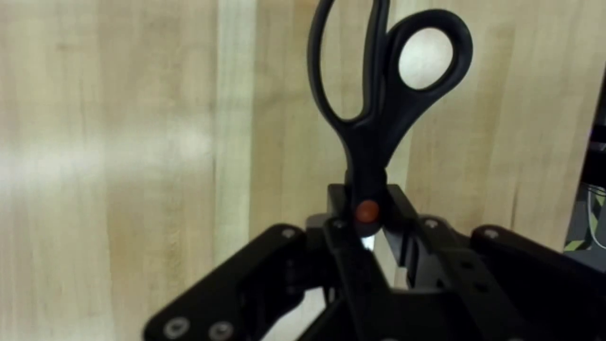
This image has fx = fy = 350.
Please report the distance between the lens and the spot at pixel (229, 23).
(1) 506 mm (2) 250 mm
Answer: 2
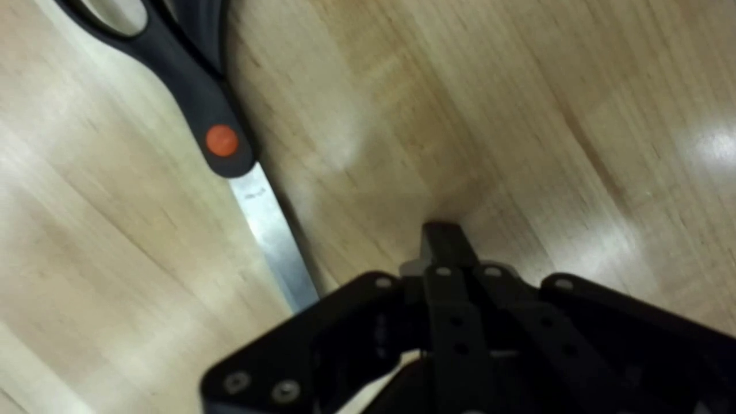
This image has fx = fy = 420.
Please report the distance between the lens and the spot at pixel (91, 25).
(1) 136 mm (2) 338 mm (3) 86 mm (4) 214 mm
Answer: 1
